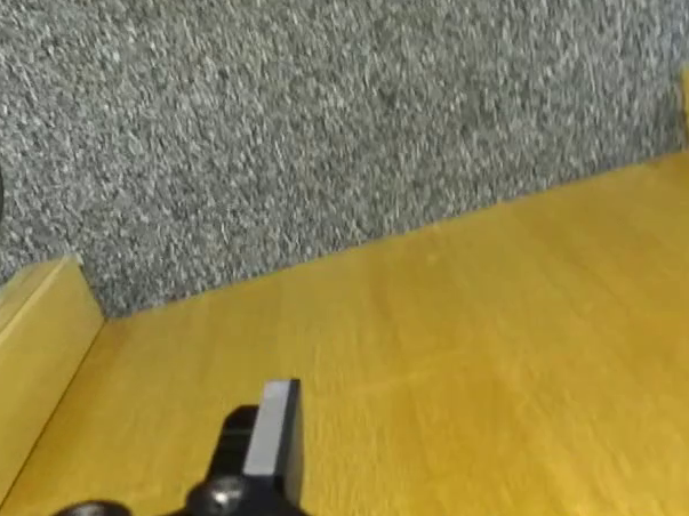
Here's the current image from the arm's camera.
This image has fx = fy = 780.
From the lens, the spot at pixel [0, 125] is about 1100 millimeters away.
In this photo, of the spot at pixel [470, 470] and the spot at pixel [103, 252], the one closer to the camera is the spot at pixel [470, 470].
Looking through the camera, the spot at pixel [251, 296] is about 1116 millimeters away.
The z-distance from the camera to the spot at pixel [83, 11] is 1055 millimeters.
The camera sees the spot at pixel [461, 231] at a depth of 1104 millimeters.
The spot at pixel [216, 167] has a depth from the camera of 1133 millimeters.
The 3D distance between the spot at pixel [470, 470] and the spot at pixel [251, 296] comes to 570 millimeters.
